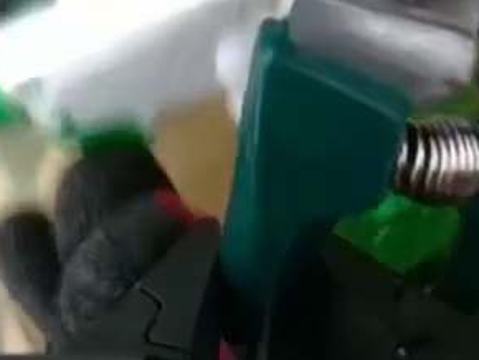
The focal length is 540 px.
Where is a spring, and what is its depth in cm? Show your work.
Pixel: (441, 157)
Edges: (431, 201), (459, 118)
Span in the image = sqrt((459 - 431)^2 + (201 - 118)^2) = 88 px
Actual span ≈ 1.3 cm
Distance = focal length * actual span / span in the image = 540 * 1.3 / 88 = 8.0 cm
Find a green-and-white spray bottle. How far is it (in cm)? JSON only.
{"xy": [78, 71], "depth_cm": 10.7}
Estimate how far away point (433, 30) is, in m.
0.07
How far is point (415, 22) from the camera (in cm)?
6.5
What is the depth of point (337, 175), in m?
0.07
